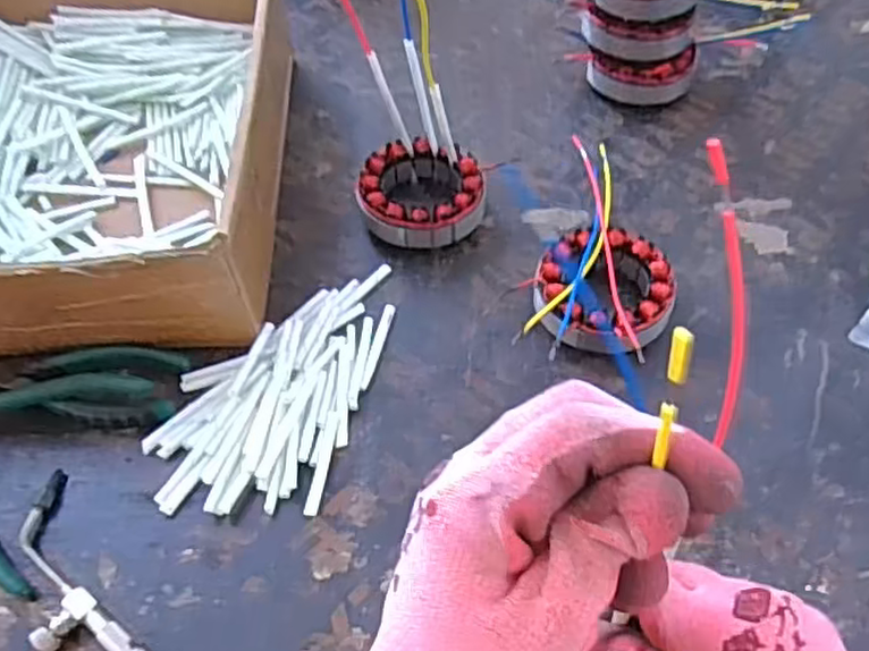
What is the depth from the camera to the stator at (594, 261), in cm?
50.5
